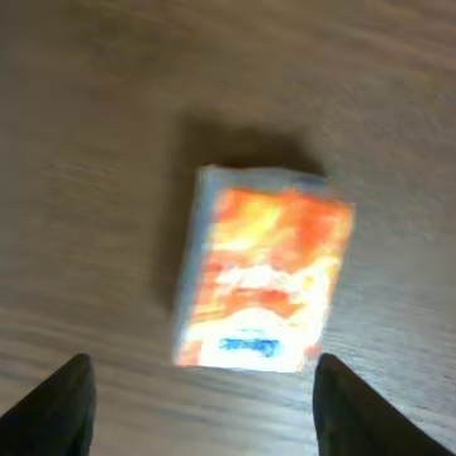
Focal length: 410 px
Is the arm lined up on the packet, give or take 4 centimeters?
yes
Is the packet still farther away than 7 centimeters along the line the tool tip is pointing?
no
